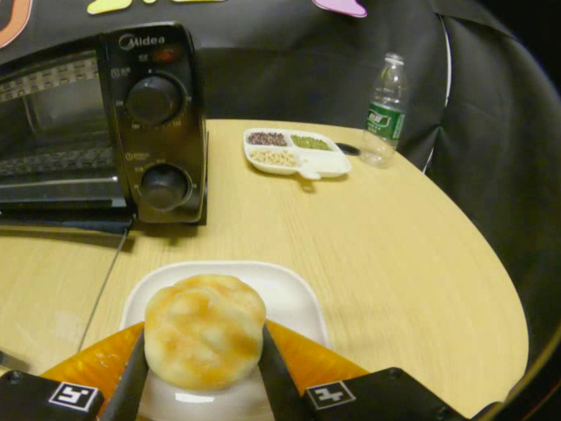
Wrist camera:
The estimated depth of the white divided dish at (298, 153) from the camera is 40 cm.
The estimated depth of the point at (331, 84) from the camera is 61 cm.
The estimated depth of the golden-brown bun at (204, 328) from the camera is 11 cm.
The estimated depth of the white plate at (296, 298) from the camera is 20 cm.
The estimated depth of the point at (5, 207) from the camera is 16 cm.
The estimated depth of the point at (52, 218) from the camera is 19 cm.
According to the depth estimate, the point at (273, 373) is 10 cm from the camera.
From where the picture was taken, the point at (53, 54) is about 10 cm away.
